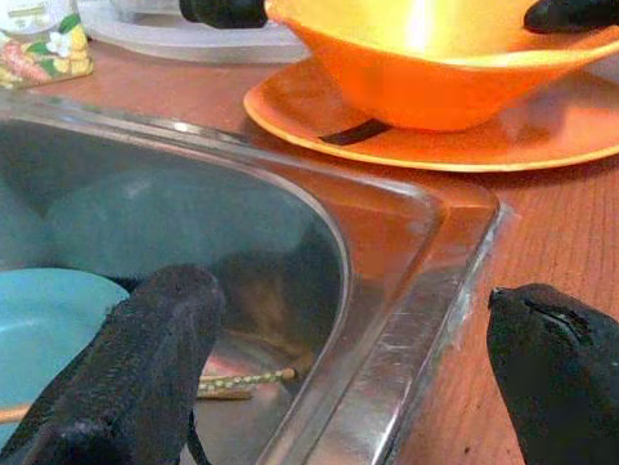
Has pixel 202,191 got more than 0.75 m of space between it and the camera? Write 1 for yes and 0 for no.
0
From pixel 550,229, how far is pixel 22,152? Tell me briefly.
approx 0.335 m
From where this photo was taken, how far away is pixel 124,76? Tell me briefly.
Depth: 0.427 m.
How far away does pixel 474,360 sit from the point where this was shot? Tell me briefly.
Close to 0.172 m.
Measure how far pixel 202,191 and pixel 173,457 are from each other. Tell me briefly.
The distance is about 0.240 m.
Tell me the distance between pixel 474,360 and pixel 112,275. Tell me briefly.
I'd say 0.310 m.
So which is further, pixel 22,152 or pixel 550,229? Tell me briefly.
I'd go with pixel 22,152.
